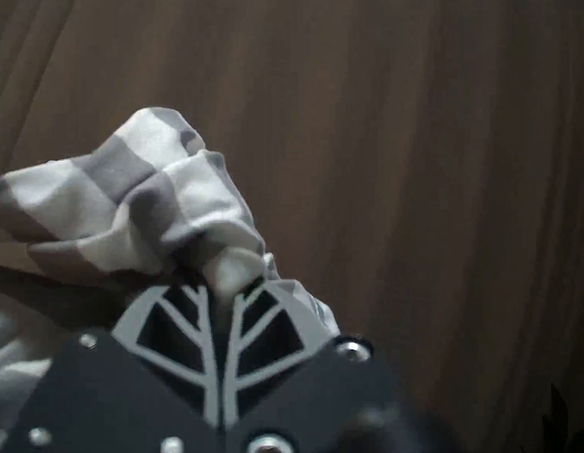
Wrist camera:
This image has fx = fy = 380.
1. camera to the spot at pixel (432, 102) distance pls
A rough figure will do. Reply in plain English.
The spot at pixel (432, 102) sits about 1002 millimeters away.
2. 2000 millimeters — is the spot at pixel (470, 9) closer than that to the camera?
Yes
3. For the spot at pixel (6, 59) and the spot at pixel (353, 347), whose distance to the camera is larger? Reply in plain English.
The spot at pixel (6, 59) lies farther out.
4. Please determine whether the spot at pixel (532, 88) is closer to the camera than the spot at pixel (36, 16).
No
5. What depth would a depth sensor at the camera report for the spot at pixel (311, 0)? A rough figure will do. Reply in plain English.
The depth is 994 millimeters.
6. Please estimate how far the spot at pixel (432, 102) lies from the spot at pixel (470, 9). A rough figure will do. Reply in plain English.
About 333 millimeters.
